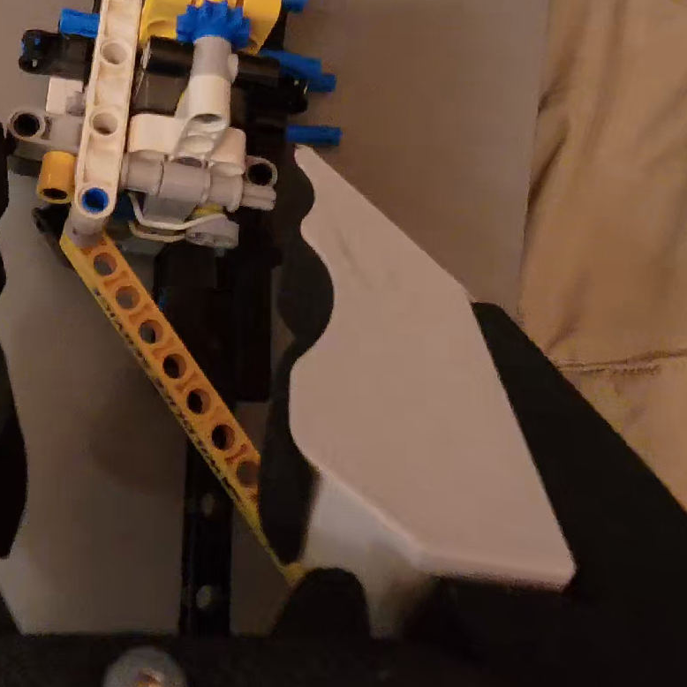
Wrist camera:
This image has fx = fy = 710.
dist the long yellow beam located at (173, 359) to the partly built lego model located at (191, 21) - 0.066 m
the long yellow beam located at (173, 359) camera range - 0.142 m
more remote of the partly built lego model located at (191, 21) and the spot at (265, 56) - the spot at (265, 56)
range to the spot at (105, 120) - 0.121 m
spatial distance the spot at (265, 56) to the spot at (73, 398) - 0.085 m
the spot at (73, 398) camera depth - 0.150 m
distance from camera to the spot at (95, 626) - 0.146 m
